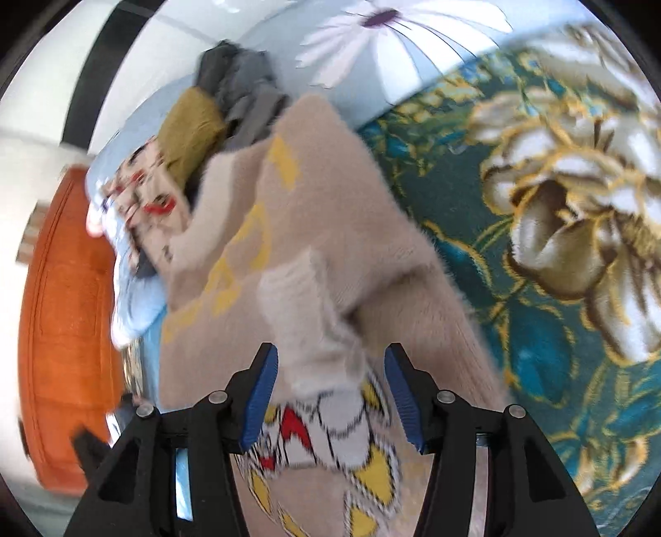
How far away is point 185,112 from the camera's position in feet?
0.79

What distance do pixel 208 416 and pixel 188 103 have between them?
37.7cm

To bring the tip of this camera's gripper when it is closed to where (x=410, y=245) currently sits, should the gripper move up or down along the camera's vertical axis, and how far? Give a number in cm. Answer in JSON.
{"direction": "up", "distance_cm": 5.4}

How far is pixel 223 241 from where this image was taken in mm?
211

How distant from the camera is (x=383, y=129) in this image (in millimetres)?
172

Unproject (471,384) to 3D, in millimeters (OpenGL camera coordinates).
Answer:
(65, -47, -97)

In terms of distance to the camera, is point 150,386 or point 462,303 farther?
point 150,386

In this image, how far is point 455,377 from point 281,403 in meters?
0.13

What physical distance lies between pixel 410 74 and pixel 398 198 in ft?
0.35

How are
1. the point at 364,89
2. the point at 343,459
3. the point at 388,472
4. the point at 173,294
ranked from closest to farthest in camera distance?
the point at 388,472, the point at 343,459, the point at 364,89, the point at 173,294

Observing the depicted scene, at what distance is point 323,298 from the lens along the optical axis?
12.5cm

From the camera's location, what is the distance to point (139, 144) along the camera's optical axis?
620 millimetres

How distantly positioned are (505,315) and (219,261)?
0.22m

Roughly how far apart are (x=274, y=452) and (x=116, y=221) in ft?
3.40

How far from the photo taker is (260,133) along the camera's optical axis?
0.19 meters

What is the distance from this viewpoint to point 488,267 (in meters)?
0.11

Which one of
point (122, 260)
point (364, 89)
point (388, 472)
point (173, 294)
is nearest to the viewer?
point (388, 472)

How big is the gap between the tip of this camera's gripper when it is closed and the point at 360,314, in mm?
28

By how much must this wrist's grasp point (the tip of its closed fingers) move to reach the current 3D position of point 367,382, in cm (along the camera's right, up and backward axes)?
(2.0, -2.0, -0.6)

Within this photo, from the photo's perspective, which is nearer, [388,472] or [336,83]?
[388,472]

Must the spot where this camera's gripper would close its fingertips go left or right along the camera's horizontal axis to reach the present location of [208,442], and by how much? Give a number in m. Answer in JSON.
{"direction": "left", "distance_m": 0.034}

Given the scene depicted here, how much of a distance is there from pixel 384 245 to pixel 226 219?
0.15 metres

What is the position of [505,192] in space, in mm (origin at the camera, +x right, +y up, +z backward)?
(99, 50, -110)

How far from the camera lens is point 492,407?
3.46 inches

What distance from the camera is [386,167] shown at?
16.6 cm

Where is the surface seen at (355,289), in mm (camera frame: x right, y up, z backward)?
(13, -3, -125)

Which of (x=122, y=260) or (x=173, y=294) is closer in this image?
(x=173, y=294)
